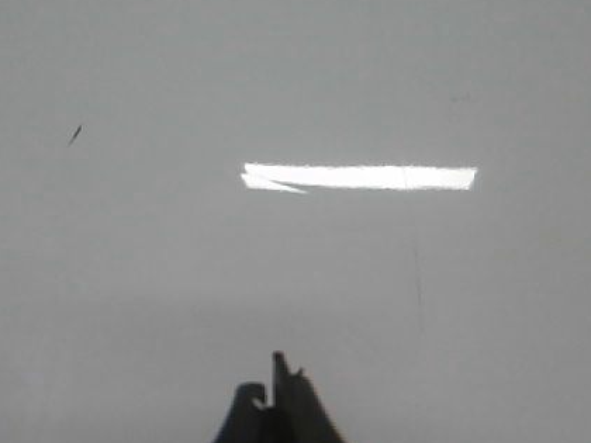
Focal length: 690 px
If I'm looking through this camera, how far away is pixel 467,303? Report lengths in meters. 0.346 meters.
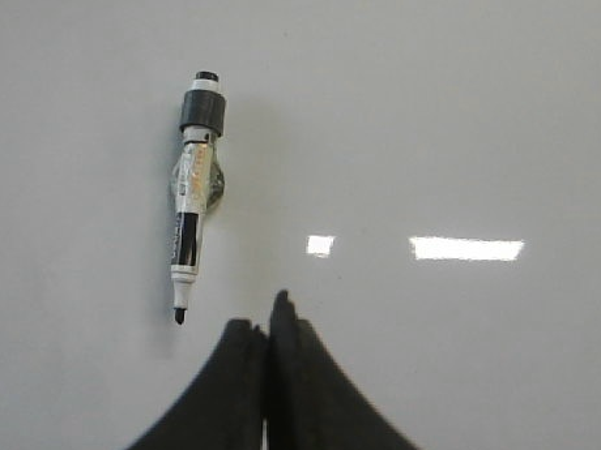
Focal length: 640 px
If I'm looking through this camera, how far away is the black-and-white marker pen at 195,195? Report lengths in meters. 0.322 meters.
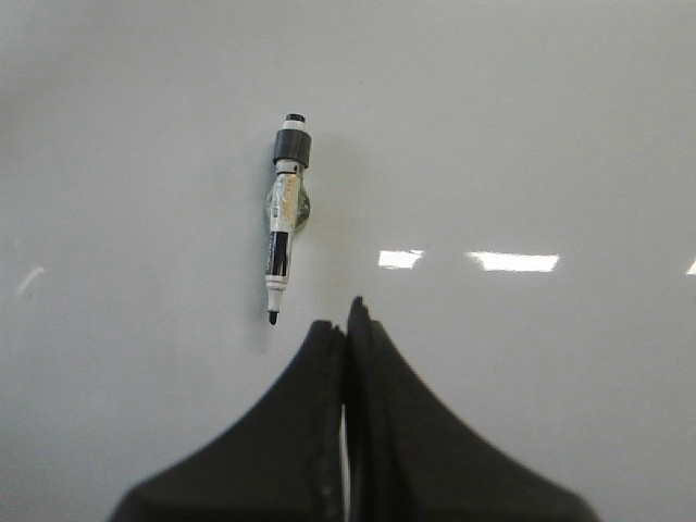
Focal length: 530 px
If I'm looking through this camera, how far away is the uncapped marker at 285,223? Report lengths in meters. 0.323 meters.
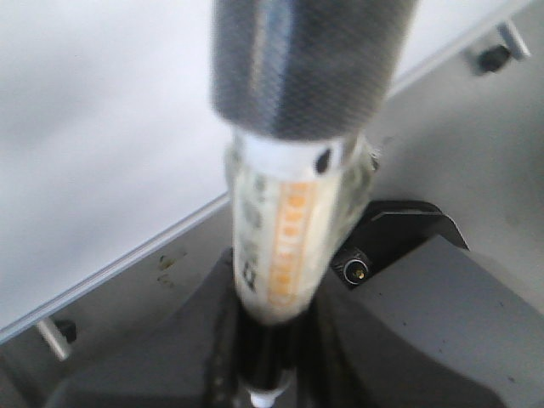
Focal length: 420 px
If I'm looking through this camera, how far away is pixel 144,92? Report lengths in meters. 0.195 meters.
